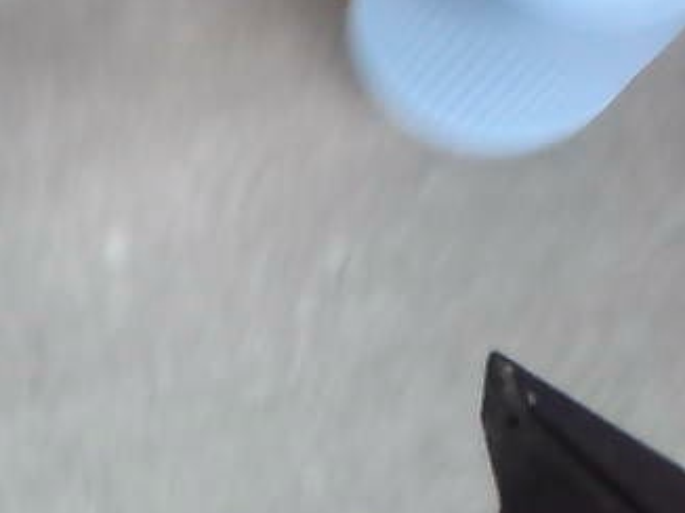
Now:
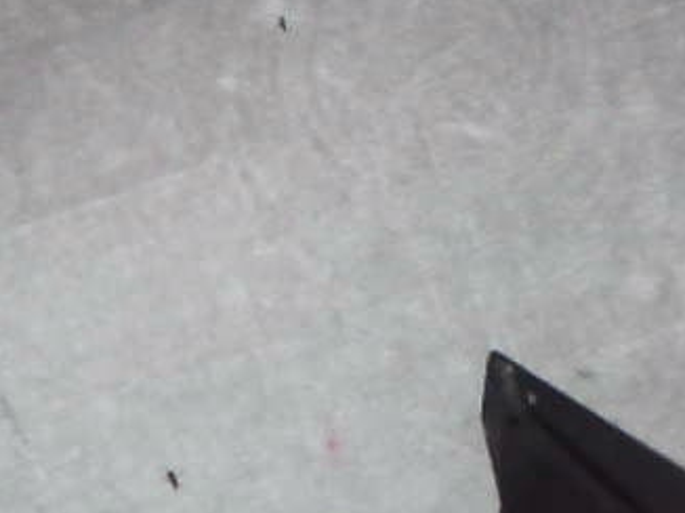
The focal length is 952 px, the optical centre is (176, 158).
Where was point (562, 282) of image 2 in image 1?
hidden
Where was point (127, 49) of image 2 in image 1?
[227, 285]
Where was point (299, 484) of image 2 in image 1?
out of view
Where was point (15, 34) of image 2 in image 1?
[145, 274]
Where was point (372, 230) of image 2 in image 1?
[420, 426]
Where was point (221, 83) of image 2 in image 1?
[299, 310]
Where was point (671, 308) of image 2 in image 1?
hidden
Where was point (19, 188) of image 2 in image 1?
[148, 389]
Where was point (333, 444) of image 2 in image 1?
out of view
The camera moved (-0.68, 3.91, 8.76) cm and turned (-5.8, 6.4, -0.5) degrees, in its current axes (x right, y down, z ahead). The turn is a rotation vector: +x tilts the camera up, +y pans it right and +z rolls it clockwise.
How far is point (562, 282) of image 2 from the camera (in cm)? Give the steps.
Match in image 1: hidden, so can't triangulate
Depth by eye: about 25.4 cm
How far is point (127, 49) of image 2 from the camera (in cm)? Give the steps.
Match in image 1: (227, 285)
Lens distortion: small
Corrected for the turn = (227, 285) rotated by (5.8, -6.4, 0.5) degrees = (120, 188)
Disparity in y = 188 - 49 = 139 px
Pixels from centre = 188 - 158 = 30 px
Depth = (focal length * move down - pixels from centre * move ahead) / disparity = (952 * 3.91 - 30 * 8.76) / 139 = (3722.32 - 262.8) / 139 = 3459.52 / 139 = 24.9 cm
